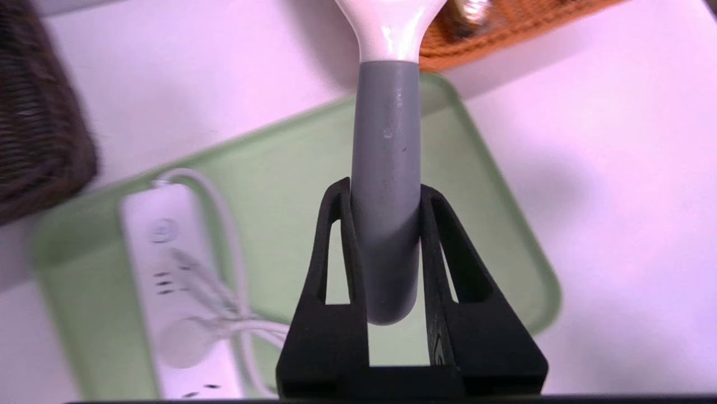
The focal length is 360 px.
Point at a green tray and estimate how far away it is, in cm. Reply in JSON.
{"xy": [272, 170], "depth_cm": 32.0}
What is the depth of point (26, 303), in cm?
26.8
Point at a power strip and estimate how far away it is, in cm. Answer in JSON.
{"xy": [160, 211], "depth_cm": 26.8}
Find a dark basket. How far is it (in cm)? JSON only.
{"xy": [51, 169], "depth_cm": 19.8}
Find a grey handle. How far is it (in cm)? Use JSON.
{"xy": [387, 125], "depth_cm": 12.1}
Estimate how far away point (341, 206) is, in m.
0.122
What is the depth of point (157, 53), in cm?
33.0
